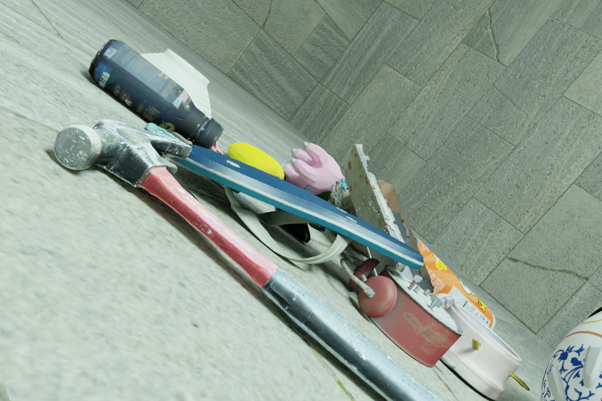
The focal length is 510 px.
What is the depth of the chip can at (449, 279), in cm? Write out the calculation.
Opposite edges: (416, 243), (495, 322)
Physical size across the view ≈ 17.9 cm
Size in pixels = √((495 - 416)² + (322 - 243)²) = 112 px
Depth = focal length · physical size / size in pixels = 510 · 17.9 / 112 = 81.5 cm
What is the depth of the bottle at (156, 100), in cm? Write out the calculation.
Opposite edges: (97, 53), (218, 140)
Physical size across the view ≈ 17.3 cm
Size in pixels = √((218 - 97)² + (140 - 53)²) = 149 px
Depth = focal length · physical size / size in pixels = 510 · 17.3 / 149 = 59.2 cm
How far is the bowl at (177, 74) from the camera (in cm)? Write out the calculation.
Opposite edges: (143, 53), (211, 117)
Physical size across the view ≈ 13.6 cm
Size in pixels = √((211 - 143)² + (117 - 53)²) = 93 px
Depth = focal length · physical size / size in pixels = 510 · 13.6 / 93 = 74.6 cm
